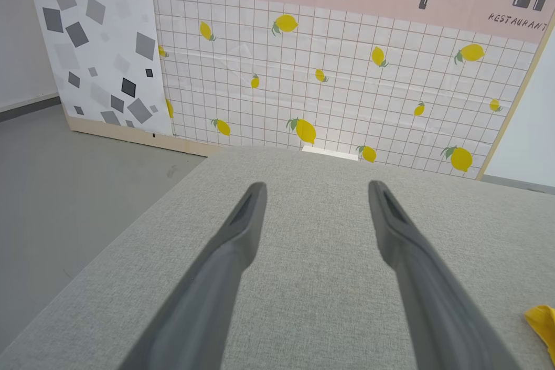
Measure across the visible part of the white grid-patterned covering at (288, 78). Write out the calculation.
Actual size: about 121.6 cm
Edge pixels: (161, 62), (509, 107)
Apparent size = sqrt((509 - 161)^2 + (107 - 62)^2) = 351 px
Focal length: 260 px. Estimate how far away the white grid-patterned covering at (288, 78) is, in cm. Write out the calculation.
Depth = focal length * actual size / apparent size = 260 * 121.6 / 351 = 90.1 cm
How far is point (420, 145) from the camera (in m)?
0.93
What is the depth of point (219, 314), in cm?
6.4
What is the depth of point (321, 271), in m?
0.25
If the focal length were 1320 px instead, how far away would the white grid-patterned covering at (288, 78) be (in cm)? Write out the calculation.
Depth = focal length * actual size / apparent size = 1320 * 121.6 / 351 = 457.3 cm
